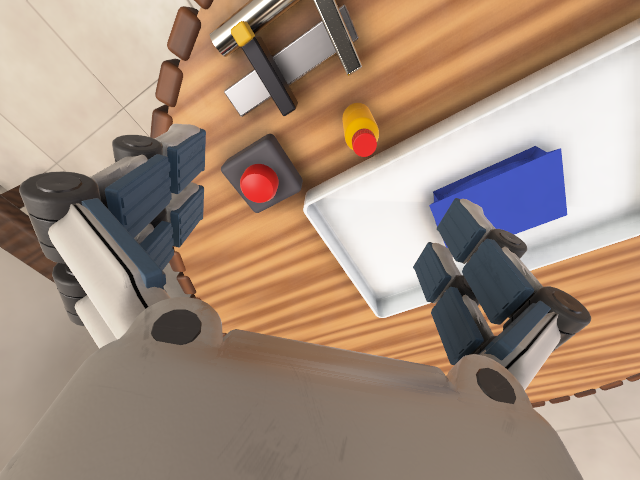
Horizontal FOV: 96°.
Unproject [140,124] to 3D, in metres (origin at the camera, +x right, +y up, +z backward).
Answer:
(-0.711, 0.457, -1.140)

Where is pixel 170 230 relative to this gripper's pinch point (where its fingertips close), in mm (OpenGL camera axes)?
(-62, -13, 33)

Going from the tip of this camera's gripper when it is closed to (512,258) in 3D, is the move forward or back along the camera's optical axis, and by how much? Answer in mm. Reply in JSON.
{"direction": "back", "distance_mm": 43}

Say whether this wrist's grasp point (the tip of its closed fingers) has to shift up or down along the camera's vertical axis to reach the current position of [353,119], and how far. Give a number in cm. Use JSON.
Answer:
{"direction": "up", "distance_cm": 12.1}

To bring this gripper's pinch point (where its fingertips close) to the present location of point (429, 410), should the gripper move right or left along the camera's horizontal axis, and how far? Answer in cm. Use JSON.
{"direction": "right", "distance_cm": 1.6}

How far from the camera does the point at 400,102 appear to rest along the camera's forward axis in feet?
1.28

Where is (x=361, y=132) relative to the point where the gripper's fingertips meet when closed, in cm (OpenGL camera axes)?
(4.2, 9.7, -15.7)

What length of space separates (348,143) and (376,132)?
0.110 ft

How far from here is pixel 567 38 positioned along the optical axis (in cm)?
34.4

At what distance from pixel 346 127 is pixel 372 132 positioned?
0.117ft

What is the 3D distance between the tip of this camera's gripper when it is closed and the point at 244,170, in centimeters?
29.9

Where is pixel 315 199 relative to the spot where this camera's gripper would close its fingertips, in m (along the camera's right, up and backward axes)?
(-0.009, 0.043, -0.278)

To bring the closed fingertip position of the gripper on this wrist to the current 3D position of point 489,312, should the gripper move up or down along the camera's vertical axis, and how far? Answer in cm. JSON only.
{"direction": "down", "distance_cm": 4.3}

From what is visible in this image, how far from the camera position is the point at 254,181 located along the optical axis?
0.39 metres

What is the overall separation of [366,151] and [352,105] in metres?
0.11

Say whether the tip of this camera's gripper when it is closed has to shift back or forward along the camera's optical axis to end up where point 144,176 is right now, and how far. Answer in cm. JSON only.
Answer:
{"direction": "back", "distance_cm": 6.0}

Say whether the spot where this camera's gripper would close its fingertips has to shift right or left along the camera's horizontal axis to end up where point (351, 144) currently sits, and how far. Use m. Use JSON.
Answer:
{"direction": "right", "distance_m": 0.034}

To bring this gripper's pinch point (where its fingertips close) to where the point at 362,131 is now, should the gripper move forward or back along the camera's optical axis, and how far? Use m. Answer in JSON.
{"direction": "forward", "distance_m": 0.157}

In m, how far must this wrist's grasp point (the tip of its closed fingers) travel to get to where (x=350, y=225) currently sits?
0.36

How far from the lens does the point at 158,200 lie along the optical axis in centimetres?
10.0
